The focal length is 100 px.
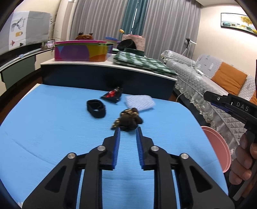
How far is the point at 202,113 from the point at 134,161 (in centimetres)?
81.4

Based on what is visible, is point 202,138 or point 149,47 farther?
point 149,47

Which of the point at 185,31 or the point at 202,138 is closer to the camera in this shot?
the point at 202,138

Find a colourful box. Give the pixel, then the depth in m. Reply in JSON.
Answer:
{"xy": [80, 51], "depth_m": 0.304}

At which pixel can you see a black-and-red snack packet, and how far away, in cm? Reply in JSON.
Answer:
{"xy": [112, 95], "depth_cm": 31.4}

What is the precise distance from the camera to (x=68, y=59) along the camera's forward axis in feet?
1.033

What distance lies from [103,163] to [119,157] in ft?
0.409

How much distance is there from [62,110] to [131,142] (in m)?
0.208

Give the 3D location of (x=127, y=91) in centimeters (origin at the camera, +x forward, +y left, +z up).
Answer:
(36.8, 0.3, 5.2)

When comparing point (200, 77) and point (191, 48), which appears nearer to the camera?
point (200, 77)

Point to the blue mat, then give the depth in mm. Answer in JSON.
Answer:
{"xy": [48, 128], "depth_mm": 176}

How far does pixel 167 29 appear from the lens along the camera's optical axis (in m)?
1.576

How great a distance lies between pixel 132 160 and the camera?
0.566ft

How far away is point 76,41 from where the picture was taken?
27.3cm

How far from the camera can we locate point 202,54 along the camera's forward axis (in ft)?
4.421

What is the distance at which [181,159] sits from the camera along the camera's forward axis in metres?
0.061

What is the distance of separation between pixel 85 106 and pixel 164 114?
25.0 centimetres

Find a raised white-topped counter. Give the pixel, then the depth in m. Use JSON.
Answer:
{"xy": [77, 63], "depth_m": 0.298}

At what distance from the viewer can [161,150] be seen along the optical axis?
7.4 centimetres

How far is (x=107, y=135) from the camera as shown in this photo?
210 mm

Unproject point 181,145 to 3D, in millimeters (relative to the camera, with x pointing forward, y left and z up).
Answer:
(218, -139, -106)
